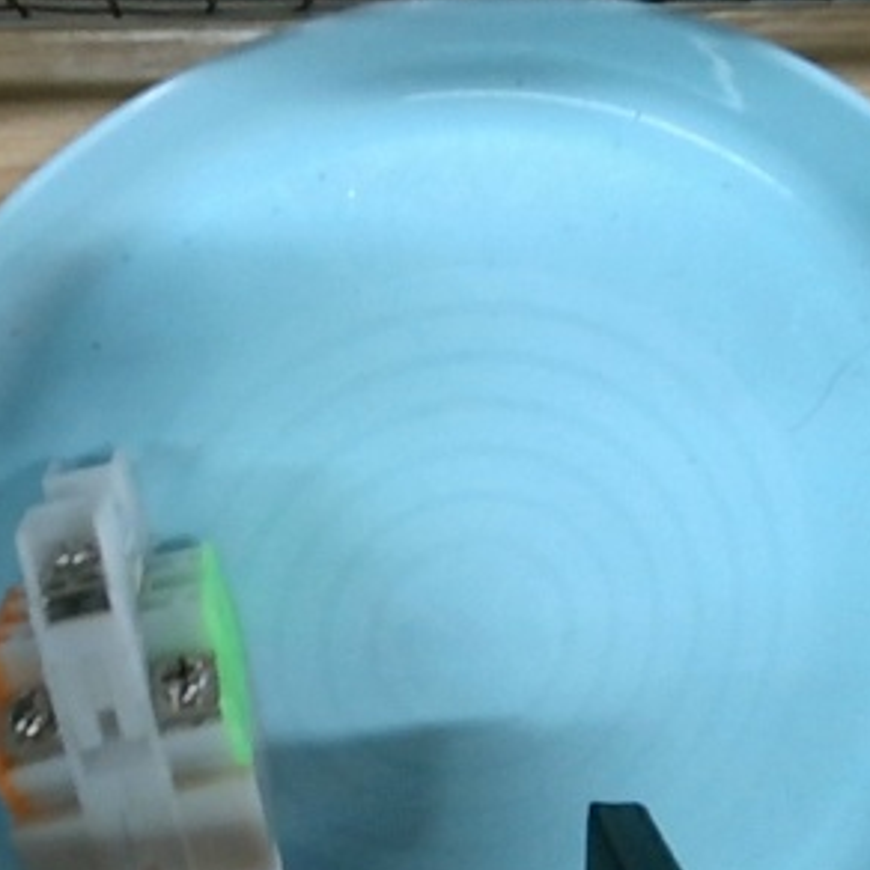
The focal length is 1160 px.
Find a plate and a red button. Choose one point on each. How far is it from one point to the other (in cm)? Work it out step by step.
Plate: at (645, 412), depth ≈ 17.2 cm
Red button: at (123, 761), depth ≈ 14.0 cm
Offset in the image plane ≈ 8.3 cm
Depth offset = 17.2 - 14.0 = 3.2 cm
Distance = √(offset in the image plane² + depth offset²) = √(8.3² + 3.2²) = 8.9 cm
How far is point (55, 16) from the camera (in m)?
0.152
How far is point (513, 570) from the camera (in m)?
0.176
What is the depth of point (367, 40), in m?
0.142
